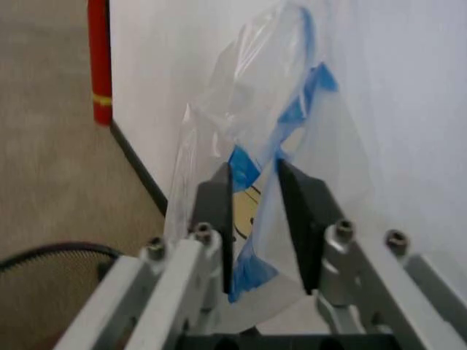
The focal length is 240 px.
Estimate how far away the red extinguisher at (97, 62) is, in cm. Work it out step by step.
True size ≈ 8.3 cm
Opposite edges: (90, 62), (110, 62)
Apparent size = 110 − 90 = 20 px
Depth = focal length × true size ÷ apparent size = 240 × 8.3 ÷ 20 = 99.6 cm
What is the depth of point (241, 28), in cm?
41.7
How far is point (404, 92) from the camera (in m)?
0.26
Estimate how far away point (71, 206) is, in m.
0.70
